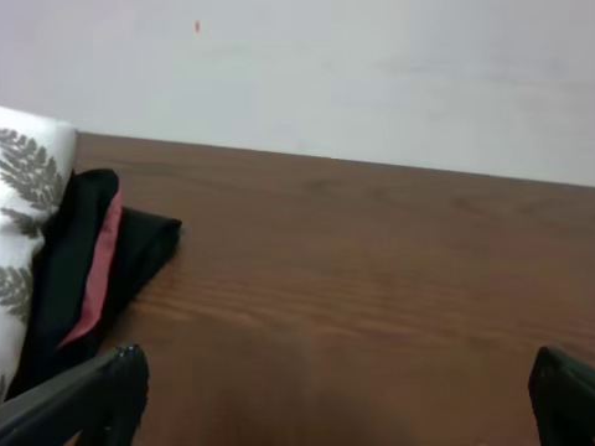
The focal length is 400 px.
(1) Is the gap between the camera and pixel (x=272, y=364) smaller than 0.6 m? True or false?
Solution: true
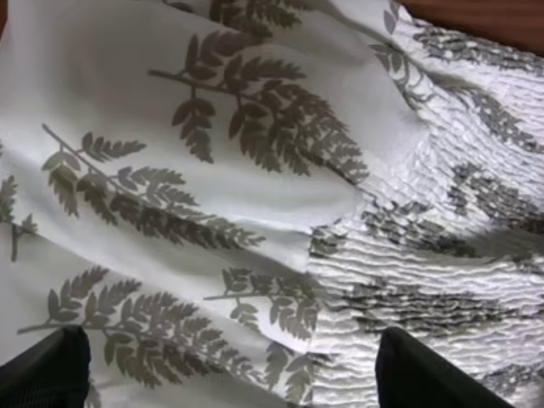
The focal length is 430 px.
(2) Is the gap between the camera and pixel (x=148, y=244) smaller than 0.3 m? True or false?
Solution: true
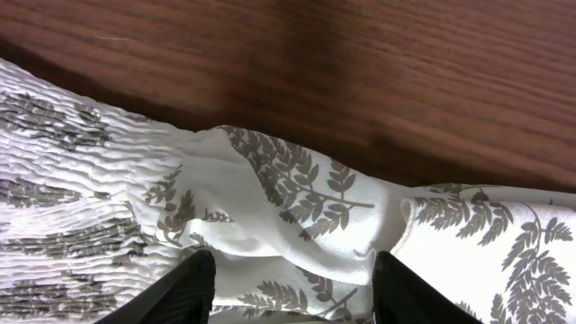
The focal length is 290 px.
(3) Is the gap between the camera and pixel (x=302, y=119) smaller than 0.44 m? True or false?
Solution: true
